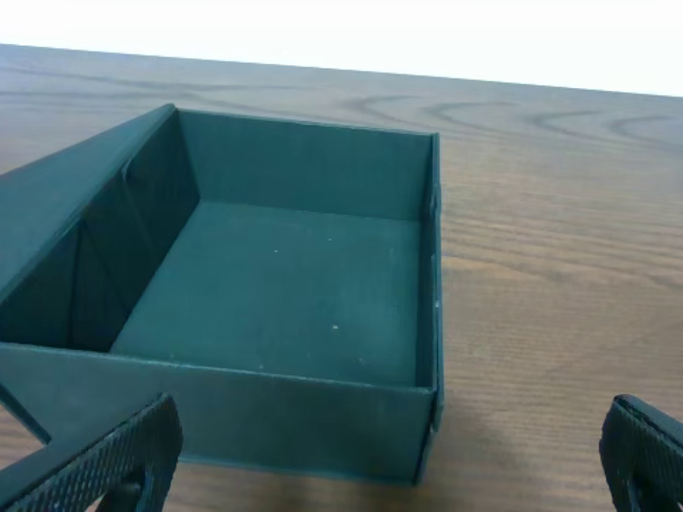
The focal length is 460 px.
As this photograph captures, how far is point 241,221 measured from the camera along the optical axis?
35.5 centimetres

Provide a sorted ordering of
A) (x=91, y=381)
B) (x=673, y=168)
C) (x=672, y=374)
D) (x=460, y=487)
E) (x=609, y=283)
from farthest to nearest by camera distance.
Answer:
(x=673, y=168), (x=609, y=283), (x=672, y=374), (x=460, y=487), (x=91, y=381)

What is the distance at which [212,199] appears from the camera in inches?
14.50

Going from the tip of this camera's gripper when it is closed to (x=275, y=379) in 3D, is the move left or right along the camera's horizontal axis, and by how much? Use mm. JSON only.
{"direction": "left", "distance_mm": 32}

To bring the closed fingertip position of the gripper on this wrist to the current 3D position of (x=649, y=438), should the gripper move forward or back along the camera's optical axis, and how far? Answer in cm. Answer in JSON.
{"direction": "back", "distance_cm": 2.1}

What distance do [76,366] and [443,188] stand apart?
0.30 metres

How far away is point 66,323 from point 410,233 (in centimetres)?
22.0

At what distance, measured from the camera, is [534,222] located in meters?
0.36

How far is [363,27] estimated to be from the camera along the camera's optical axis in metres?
0.55

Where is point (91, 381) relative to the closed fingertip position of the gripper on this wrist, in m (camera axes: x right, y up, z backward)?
(-0.105, -0.015, -0.093)

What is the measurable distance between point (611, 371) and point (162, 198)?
0.992 feet

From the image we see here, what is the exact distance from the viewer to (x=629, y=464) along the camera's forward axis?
8.0cm

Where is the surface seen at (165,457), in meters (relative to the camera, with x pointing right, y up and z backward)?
(-0.035, -0.040, -0.095)

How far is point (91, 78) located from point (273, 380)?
503 mm

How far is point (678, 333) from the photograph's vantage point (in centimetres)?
27.9

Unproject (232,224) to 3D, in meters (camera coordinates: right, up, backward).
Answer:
(-0.079, 0.024, -0.352)

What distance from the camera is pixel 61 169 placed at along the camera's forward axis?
10.98 inches

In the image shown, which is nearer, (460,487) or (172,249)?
(460,487)

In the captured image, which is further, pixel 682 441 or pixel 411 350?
pixel 411 350

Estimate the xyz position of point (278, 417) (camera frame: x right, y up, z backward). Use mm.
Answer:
(-25, -65, -188)

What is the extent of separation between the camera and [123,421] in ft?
0.27

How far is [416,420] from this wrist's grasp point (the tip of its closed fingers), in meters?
0.09

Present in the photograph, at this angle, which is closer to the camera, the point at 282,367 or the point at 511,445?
the point at 511,445

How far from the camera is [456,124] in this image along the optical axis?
1.562ft

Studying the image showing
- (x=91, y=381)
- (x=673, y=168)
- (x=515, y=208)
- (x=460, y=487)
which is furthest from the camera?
(x=673, y=168)

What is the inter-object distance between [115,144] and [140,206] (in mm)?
39

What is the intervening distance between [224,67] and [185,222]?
0.966ft
